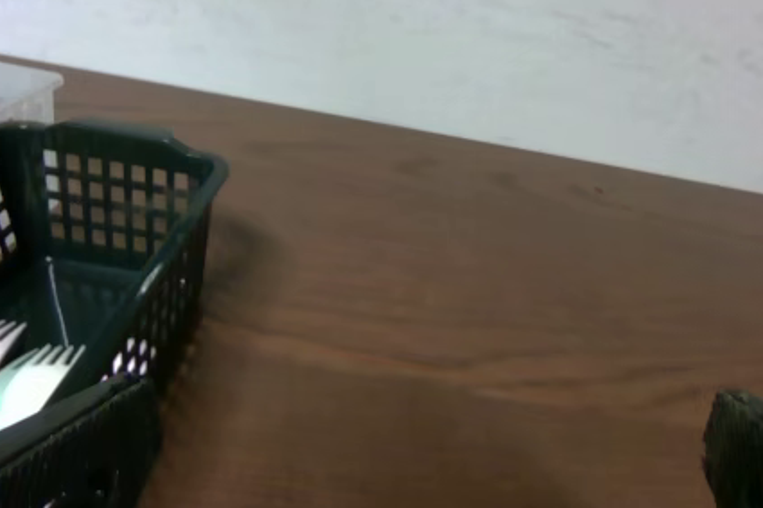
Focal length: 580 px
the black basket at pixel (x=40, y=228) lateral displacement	0.222 m left
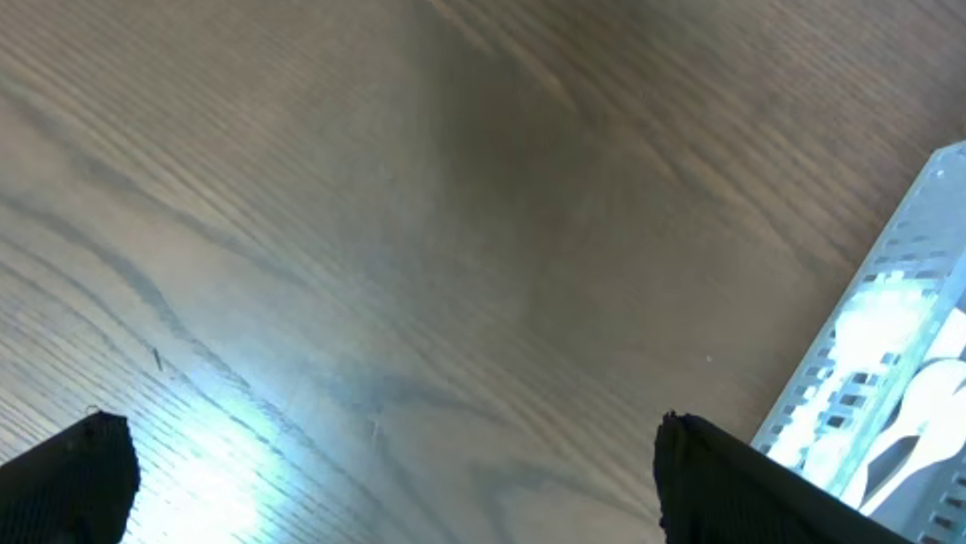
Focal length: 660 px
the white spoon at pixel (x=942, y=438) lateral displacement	0.322 m right
